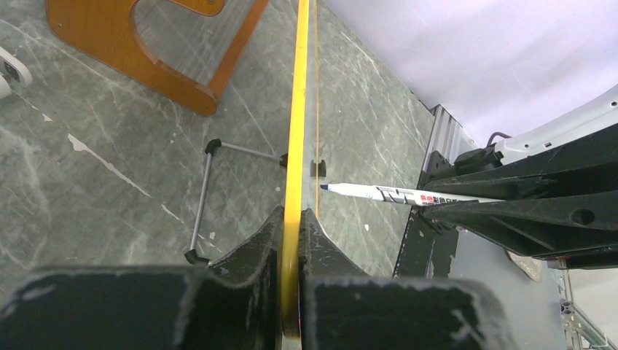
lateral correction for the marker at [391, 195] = Right 0.060 m.
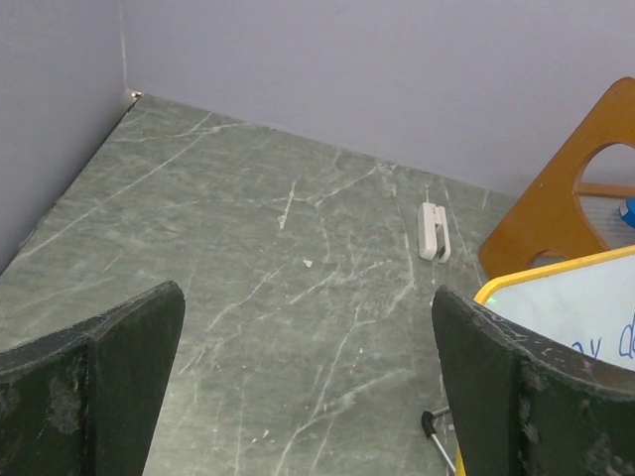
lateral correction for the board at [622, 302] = Right 0.255 m.
